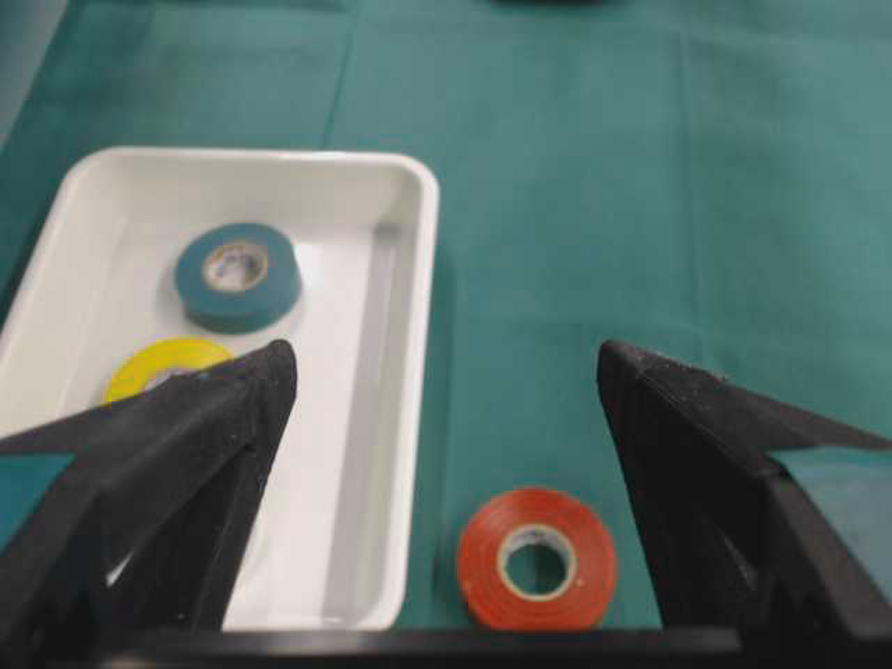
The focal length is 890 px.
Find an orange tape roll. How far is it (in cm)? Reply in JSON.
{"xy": [524, 516], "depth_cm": 42.4}
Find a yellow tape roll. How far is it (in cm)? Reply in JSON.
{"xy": [165, 358], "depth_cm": 47.4}
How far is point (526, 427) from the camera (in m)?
0.471
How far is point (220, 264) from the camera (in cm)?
51.6
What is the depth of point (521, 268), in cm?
53.0
